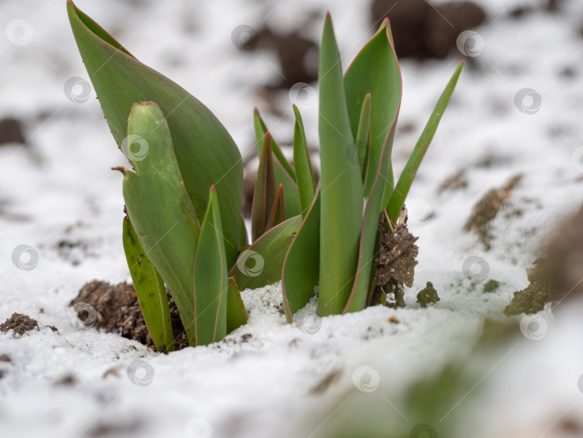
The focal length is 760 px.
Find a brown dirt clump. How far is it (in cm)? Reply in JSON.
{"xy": [123, 312], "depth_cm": 31.7}
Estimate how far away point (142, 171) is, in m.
0.232
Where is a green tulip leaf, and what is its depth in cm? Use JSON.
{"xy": [335, 184], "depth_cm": 22.5}
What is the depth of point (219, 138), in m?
0.251
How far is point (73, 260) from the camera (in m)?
0.403
